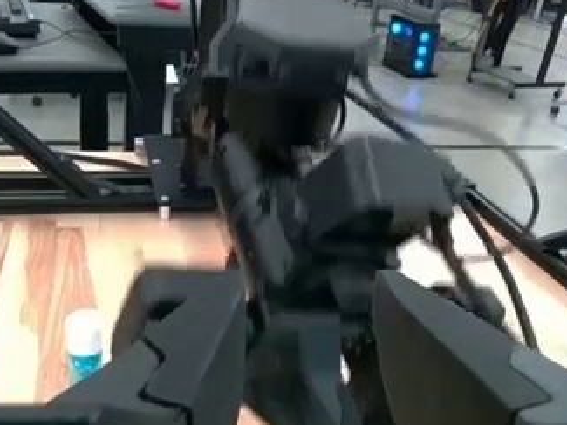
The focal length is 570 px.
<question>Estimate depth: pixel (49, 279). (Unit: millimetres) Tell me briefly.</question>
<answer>It's roughly 535mm from the lens.</answer>
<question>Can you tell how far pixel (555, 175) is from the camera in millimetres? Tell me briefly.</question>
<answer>Around 3449mm.</answer>
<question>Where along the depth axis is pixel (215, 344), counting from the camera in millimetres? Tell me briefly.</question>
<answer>Approximately 74mm.</answer>
